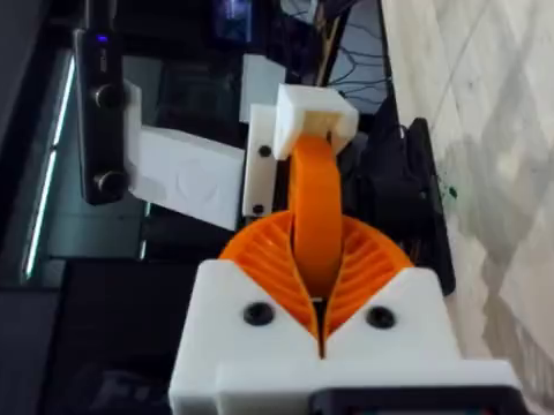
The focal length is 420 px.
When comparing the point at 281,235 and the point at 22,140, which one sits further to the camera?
the point at 22,140

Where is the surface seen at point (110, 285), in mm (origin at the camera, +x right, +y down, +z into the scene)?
(-364, 171, 965)

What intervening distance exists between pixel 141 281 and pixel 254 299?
2.911ft

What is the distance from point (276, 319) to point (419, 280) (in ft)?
0.180

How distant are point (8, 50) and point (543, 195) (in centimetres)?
225.1

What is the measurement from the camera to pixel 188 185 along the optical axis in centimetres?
30.3

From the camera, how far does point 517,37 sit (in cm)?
30.4

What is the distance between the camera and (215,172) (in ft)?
0.960

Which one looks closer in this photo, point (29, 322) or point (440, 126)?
point (440, 126)

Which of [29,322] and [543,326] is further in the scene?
[29,322]

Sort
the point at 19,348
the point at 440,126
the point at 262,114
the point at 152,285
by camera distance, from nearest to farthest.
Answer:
the point at 262,114 → the point at 440,126 → the point at 152,285 → the point at 19,348

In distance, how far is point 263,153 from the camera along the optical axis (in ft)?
0.858

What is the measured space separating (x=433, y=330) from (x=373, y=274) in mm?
34

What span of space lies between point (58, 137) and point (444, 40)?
202.7 centimetres

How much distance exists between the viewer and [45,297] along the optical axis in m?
1.112

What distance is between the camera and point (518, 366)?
0.952ft

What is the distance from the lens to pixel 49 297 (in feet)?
3.649

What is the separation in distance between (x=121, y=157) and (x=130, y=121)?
0.027 meters

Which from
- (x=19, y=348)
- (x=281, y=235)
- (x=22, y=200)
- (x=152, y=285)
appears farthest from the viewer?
(x=22, y=200)

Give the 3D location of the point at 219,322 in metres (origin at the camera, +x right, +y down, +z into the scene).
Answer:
(-0.018, 0.036, 0.136)

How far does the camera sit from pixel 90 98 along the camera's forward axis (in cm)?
29.7

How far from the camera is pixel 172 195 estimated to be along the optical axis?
30.9 cm

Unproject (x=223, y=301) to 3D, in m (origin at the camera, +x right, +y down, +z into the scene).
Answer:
(-0.018, 0.032, 0.144)
